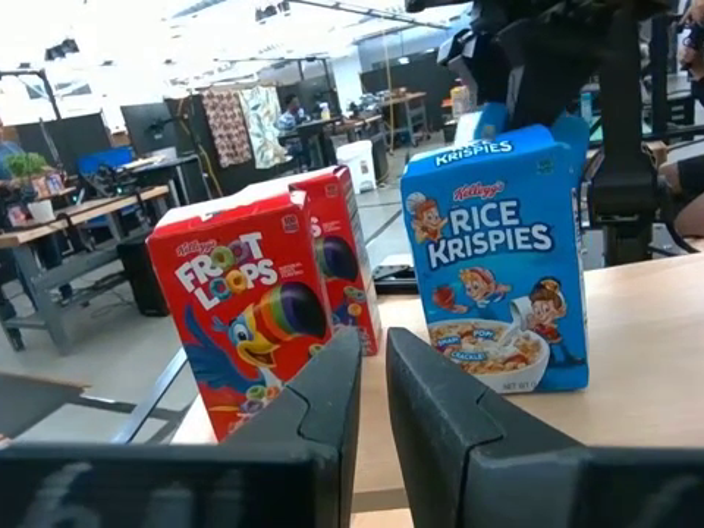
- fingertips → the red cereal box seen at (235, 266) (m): 0.12
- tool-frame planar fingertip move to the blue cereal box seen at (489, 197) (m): 0.06 right, then 0.01 up
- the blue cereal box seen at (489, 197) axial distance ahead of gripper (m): 0.11
